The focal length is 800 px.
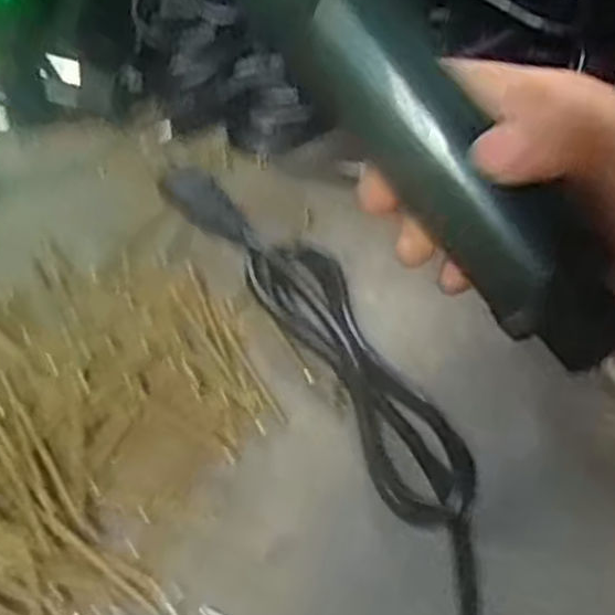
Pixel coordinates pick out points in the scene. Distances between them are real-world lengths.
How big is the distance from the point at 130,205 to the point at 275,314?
11.2 cm

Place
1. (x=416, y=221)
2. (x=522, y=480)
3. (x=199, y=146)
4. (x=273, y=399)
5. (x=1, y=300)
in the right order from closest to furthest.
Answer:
(x=416, y=221), (x=522, y=480), (x=273, y=399), (x=1, y=300), (x=199, y=146)

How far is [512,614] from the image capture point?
276 millimetres

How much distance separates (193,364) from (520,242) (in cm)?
16.2

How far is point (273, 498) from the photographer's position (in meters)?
0.318

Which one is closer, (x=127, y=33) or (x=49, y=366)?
(x=49, y=366)

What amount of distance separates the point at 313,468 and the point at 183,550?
2.33 inches

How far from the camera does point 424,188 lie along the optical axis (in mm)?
263

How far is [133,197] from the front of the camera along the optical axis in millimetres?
431

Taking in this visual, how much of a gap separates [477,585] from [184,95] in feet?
0.987

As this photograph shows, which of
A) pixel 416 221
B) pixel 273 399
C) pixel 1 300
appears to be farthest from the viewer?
pixel 1 300

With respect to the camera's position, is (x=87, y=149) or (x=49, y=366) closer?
(x=49, y=366)

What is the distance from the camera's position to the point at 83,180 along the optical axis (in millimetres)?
449

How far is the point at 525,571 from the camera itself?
0.286 metres

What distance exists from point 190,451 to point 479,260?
0.481 ft

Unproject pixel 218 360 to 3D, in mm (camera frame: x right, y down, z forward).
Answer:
(-38, 24, 355)

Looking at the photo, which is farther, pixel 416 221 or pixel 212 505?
pixel 212 505

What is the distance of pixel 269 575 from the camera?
29.9cm

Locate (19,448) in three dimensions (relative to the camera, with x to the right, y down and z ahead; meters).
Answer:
(-0.113, 0.057, 0.328)

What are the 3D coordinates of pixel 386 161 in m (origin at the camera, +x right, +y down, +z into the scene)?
(0.027, -0.047, 0.270)

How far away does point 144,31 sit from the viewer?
44.3 cm

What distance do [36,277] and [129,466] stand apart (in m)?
0.124

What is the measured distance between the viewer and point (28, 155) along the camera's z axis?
465 mm
